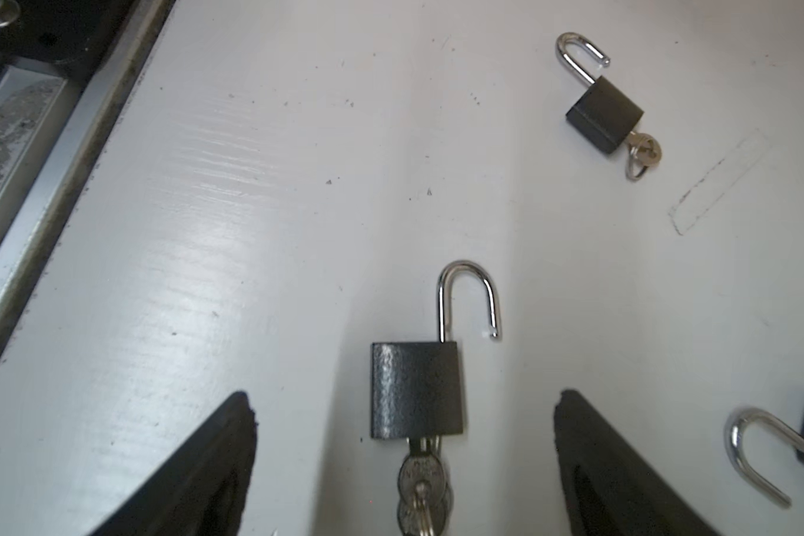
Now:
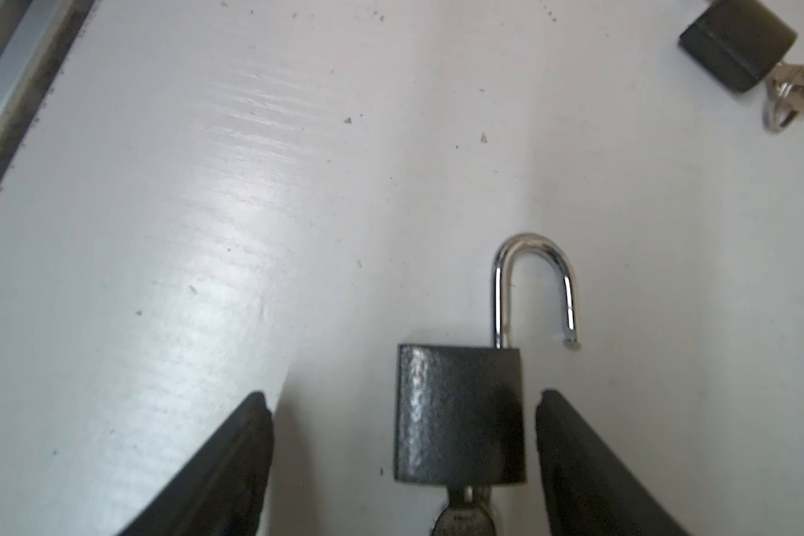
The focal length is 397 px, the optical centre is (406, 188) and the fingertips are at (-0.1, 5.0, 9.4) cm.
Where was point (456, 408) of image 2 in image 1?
[413, 384]
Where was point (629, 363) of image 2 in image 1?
[536, 349]
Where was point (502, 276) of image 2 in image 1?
[445, 292]
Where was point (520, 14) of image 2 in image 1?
[453, 99]
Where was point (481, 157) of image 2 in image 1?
[428, 206]
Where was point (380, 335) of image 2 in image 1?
[356, 339]
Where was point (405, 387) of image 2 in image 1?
[377, 373]
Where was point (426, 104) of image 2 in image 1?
[386, 168]
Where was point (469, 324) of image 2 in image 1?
[421, 326]
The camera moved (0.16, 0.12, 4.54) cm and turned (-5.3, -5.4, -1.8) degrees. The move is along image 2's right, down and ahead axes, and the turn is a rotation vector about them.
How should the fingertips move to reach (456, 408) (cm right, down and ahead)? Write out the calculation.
Match in image 1: (413, 384)
Lens distortion: small
Corrected for the turn = (413, 384) rotated by (5.3, 5.4, 1.8) degrees = (444, 342)
Disparity in y = 342 − 408 = -66 px
Pixels from centre = 342 − 188 = 154 px
Depth = (focal length × move down − pixels from centre × move ahead) / disparity = (397 × 0.12 − 154 × 4.54) / (-66) = (47.64 − 699.16) / (-66) = -651.52 / (-66) = 9.9 cm
Right of the camera ≈ 1.2 cm
Down from the camera ≈ 5.1 cm
Offset = (right, down, depth) − fingertips = (1.2, 5.1, 9.9) − (-0.1, 5.0, 9.4) = (1.3, 0.1, 0.5) cm
Between the fingers? yes
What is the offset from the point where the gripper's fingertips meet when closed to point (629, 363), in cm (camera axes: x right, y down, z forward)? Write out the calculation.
Match in image 1: (536, 349)
Lens distortion: small
Corrected for the turn = (536, 349) rotated by (5.3, 5.4, 1.8) degrees = (569, 317)
Disparity in x = 569 − 629 = -60 px
Pixels from centre = 569 − 406 = 163 px
Depth = (focal length × move right − pixels from centre × move ahead) / disparity = (397 × 0.16 − 163 × 4.54) / (-60) = (63.52 − 740.02) / (-60) = -676.5 / (-60) = 11.3 cm
Right of the camera ≈ 6.3 cm
Down from the camera ≈ 4.7 cm
Offset = (right, down, depth) − fingertips = (6.3, 4.7, 11.3) − (-0.1, 5.0, 9.4) = (6.4, -0.3, 1.9) cm
Between the fingers? no
